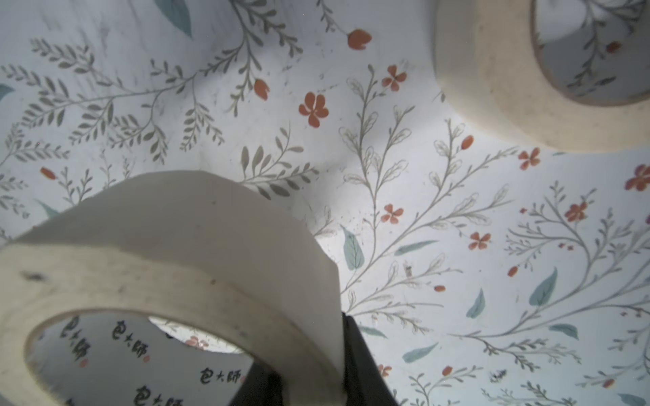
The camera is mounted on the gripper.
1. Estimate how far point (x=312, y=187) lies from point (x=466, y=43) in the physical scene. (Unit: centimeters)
around 9.9 centimeters
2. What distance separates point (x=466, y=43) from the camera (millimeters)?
around 94 millimeters
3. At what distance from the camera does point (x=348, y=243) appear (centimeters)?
around 15.8 centimeters
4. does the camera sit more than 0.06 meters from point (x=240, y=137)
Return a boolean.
true
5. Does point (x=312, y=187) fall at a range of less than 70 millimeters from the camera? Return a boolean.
false
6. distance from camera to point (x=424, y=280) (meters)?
around 0.166 meters
